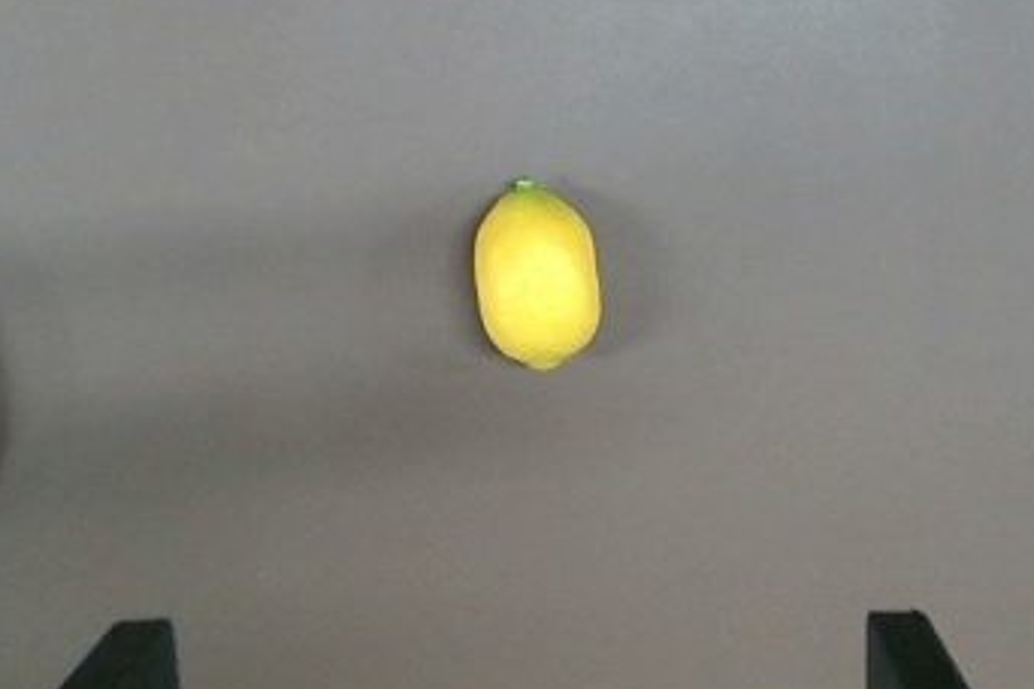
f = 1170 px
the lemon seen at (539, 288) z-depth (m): 0.54
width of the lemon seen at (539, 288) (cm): 6
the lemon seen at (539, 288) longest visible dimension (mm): 93
